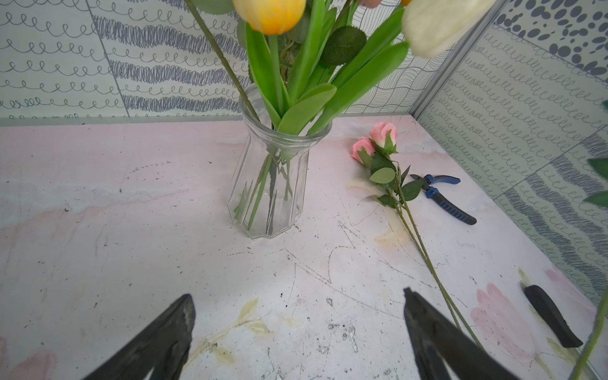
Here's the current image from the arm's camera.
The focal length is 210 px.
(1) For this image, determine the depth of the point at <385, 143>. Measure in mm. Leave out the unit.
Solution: 427
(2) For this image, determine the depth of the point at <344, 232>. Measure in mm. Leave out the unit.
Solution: 360
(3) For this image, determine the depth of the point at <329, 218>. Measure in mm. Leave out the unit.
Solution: 369
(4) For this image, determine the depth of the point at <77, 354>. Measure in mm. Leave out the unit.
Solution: 200
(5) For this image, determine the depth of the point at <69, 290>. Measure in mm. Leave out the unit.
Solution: 225
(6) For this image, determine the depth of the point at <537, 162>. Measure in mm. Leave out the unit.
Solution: 506
